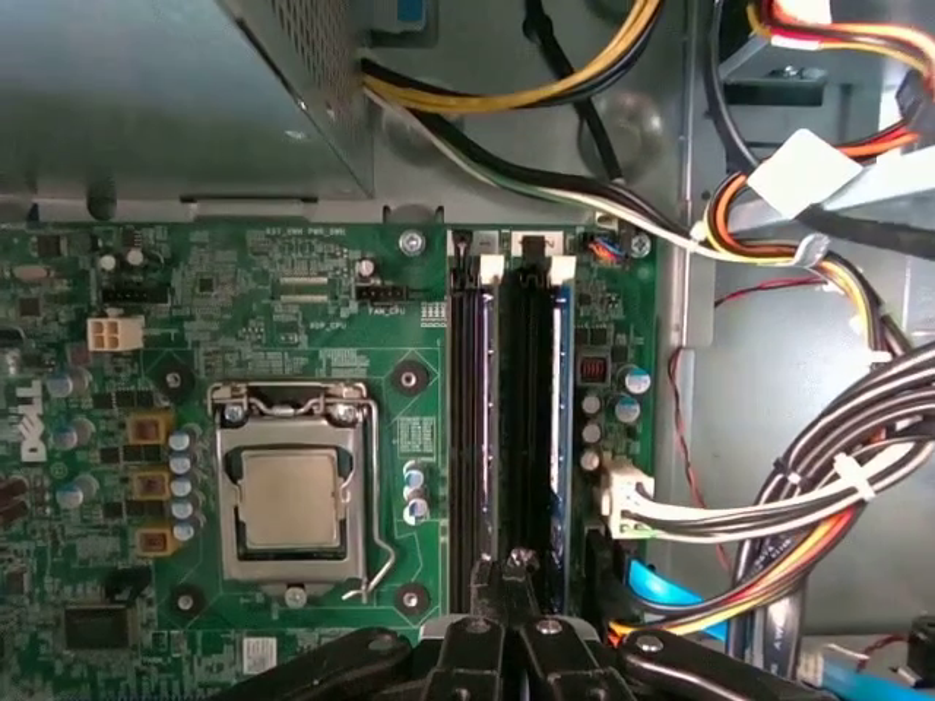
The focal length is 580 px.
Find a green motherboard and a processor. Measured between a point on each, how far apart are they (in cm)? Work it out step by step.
Green motherboard: pixel (276, 313), depth ≈ 18.5 cm
Processor: pixel (289, 500), depth ≈ 18.5 cm
Difference across the image ≈ 6.0 cm
Depth difference = 18.5 − 18.5 = 0.0 cm
Total distance = √(difference across the image² + depth difference²) = √(6.0² + 0.0²) = 6.0 cm
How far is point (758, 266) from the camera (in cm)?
20.1
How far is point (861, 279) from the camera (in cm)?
15.9
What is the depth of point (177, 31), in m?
0.069
